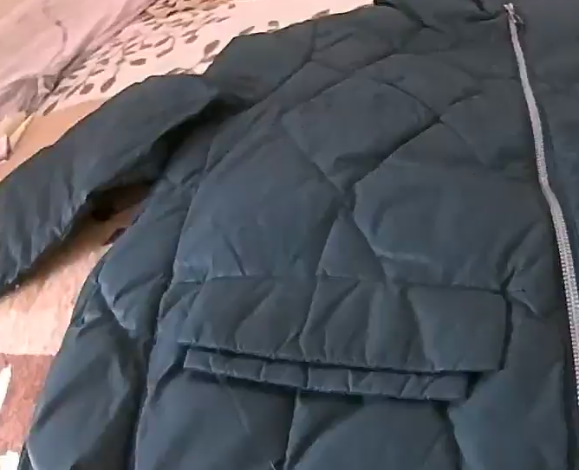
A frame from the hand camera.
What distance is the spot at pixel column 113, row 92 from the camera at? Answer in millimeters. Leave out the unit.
579
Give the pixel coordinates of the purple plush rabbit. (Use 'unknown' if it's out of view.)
unknown
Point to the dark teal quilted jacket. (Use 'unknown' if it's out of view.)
column 431, row 281
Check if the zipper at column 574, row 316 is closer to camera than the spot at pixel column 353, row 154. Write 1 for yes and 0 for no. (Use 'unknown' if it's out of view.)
1
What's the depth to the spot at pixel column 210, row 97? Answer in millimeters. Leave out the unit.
375
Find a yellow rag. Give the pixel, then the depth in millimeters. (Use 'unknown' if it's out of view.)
unknown
